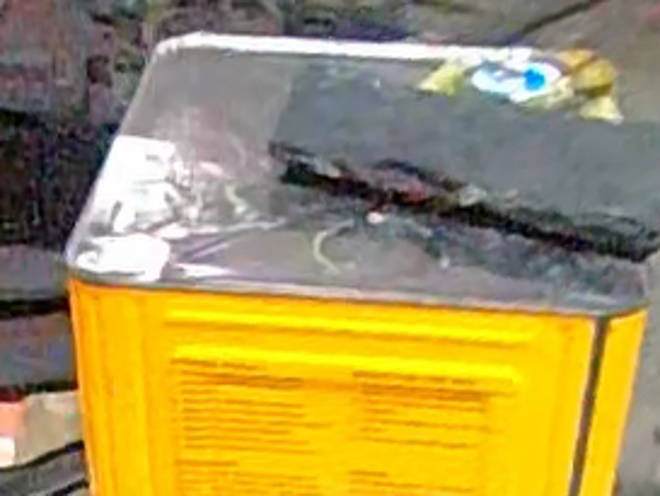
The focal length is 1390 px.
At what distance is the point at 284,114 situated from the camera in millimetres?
638

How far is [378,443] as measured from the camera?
1.862ft

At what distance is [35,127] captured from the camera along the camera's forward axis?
32.74 inches

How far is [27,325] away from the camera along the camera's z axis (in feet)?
2.81

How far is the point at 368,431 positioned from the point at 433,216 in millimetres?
94

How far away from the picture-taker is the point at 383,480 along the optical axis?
1.895 ft

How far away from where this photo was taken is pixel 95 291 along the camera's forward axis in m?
0.55

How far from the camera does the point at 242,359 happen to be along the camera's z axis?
0.55m

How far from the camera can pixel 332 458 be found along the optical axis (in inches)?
22.61

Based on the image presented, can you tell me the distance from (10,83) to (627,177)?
1.349 feet

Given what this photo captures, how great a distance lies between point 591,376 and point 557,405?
18 mm

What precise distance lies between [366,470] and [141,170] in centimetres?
16.9

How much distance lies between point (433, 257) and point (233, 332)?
0.291ft

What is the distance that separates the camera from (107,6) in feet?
4.75

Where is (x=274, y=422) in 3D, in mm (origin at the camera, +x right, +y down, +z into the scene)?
(-23, 72, 569)

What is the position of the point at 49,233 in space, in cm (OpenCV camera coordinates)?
(-17.5, -0.9, 86.6)

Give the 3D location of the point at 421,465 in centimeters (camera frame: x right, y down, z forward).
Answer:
(3.8, 9.0, 57.1)
